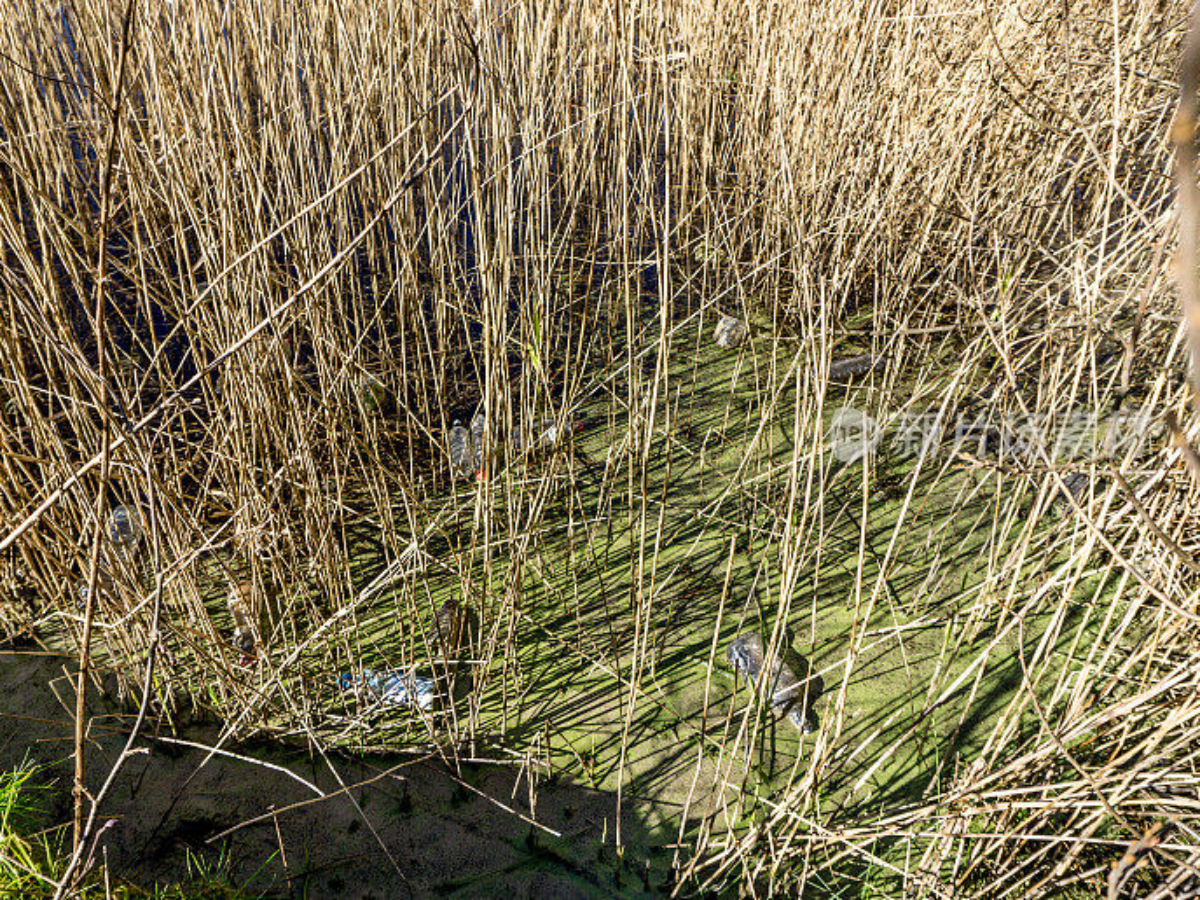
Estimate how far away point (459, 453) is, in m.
2.25
